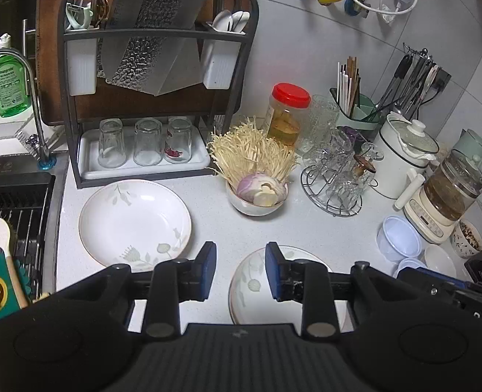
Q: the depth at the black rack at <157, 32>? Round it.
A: 32 cm
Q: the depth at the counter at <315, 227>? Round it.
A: 55 cm
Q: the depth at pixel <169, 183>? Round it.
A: 53 cm
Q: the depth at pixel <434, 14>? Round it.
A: 57 cm
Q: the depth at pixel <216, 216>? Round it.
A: 51 cm
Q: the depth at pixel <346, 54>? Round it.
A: 62 cm
